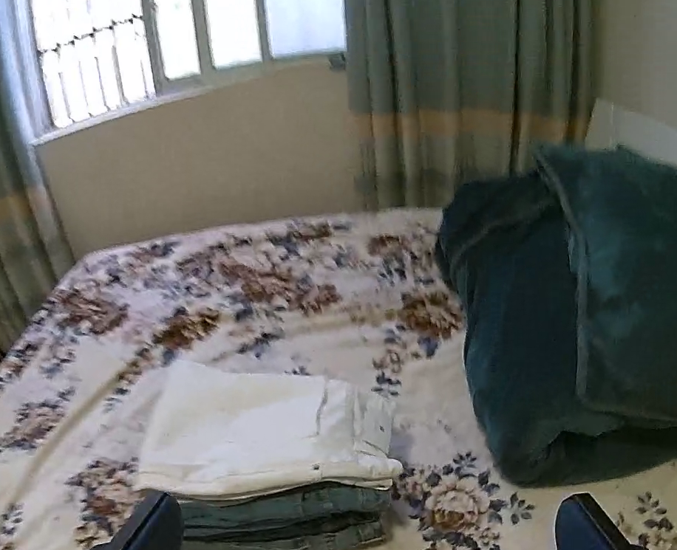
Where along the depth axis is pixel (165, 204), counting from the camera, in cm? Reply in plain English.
Depth: 168.1 cm.
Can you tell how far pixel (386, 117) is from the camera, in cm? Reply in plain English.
I'd estimate 145.6 cm.
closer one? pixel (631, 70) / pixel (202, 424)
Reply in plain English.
Should be pixel (202, 424).
